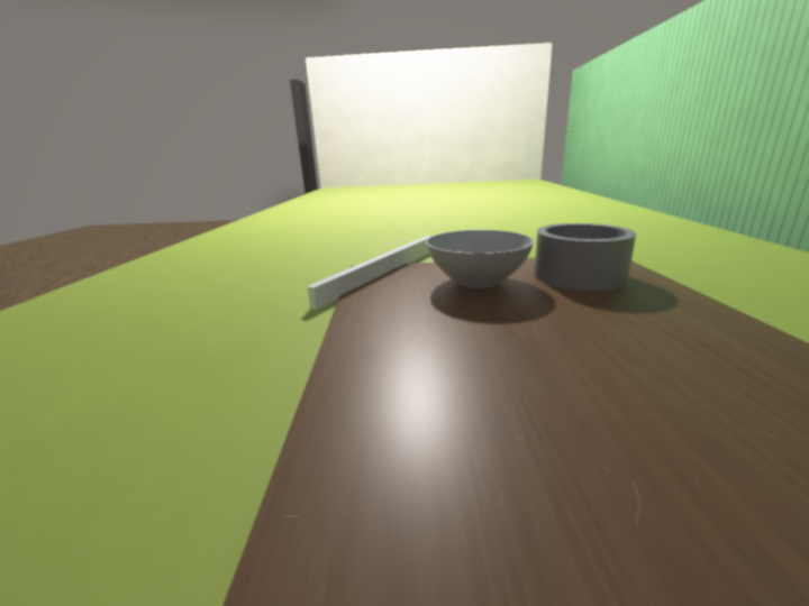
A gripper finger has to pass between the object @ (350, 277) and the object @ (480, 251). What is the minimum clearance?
5.9cm
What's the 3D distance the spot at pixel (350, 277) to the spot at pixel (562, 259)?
21.1cm
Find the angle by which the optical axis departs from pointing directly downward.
68°
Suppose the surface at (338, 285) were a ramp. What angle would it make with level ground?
90°
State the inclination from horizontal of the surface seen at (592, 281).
90°
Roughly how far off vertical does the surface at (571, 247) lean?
0°
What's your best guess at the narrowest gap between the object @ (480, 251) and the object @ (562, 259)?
1.0cm
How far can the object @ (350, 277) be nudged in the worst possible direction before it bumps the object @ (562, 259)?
15.3cm
